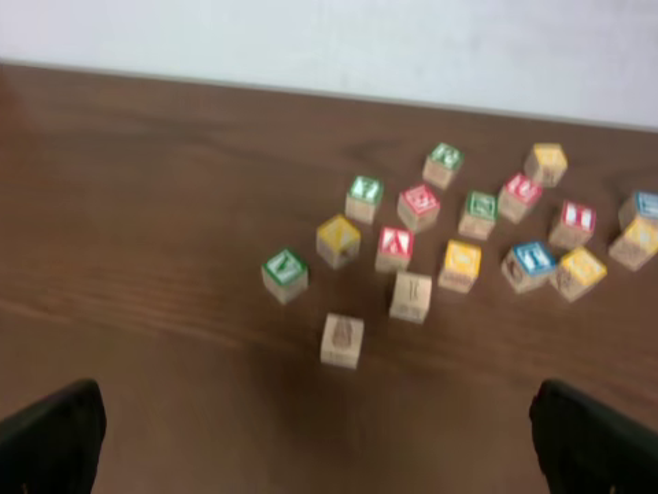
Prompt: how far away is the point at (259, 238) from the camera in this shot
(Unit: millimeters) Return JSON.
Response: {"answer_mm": 444}

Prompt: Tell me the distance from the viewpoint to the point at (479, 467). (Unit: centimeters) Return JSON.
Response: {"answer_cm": 33.4}

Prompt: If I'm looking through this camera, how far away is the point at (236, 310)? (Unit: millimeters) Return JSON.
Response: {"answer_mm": 398}

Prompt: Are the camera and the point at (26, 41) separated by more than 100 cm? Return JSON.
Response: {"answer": false}

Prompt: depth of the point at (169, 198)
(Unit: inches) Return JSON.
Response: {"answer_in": 18.5}

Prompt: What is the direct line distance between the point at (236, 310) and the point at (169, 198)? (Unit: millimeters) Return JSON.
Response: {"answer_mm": 156}

